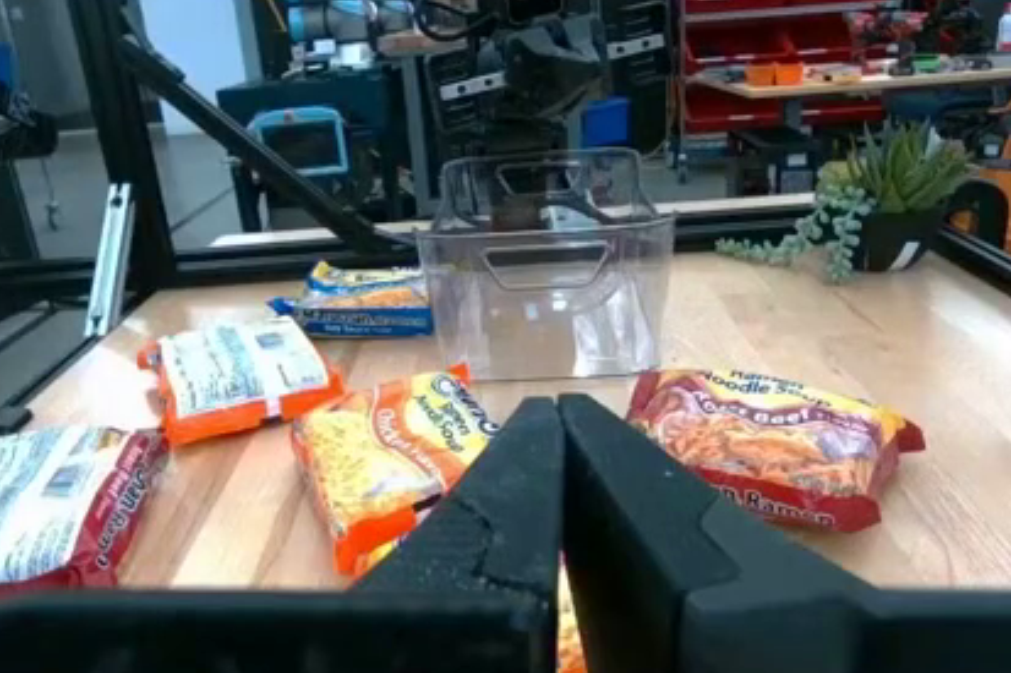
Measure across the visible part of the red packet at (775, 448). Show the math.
Actual span ≈ 12.1 cm
Opposite edges: (630, 408), (887, 480)
Span in pixels = √((887 − 630)² + (480 − 408)²) = 267 px
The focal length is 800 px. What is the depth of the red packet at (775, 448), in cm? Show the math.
Distance from the camera = focal length × actual span / span in pixels = 800 × 12.1 / 267 = 36.3 cm
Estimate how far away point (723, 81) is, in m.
3.073
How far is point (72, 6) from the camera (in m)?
0.679
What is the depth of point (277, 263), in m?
0.766
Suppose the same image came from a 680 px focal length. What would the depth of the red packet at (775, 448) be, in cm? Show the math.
Distance from the camera = focal length × actual span / span in pixels = 680 × 12.1 / 267 = 30.8 cm
